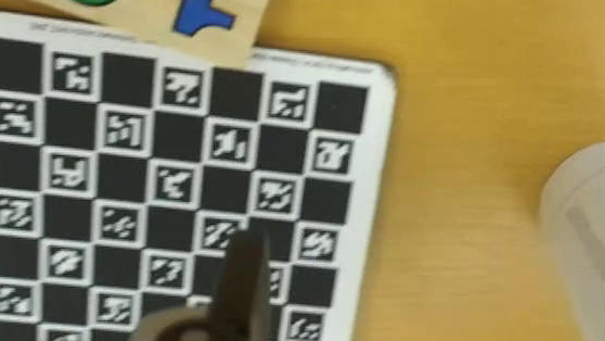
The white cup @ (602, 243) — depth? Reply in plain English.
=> From where the picture was taken, the white cup @ (602, 243) is about 266 millimetres away.
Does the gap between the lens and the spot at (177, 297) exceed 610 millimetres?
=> No.
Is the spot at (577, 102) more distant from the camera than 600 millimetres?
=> No.
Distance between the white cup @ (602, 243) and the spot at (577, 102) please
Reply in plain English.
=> The white cup @ (602, 243) and the spot at (577, 102) sit about 70 millimetres from each other.
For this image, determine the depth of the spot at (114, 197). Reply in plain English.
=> From the viewpoint of this photo, the spot at (114, 197) is 314 millimetres away.
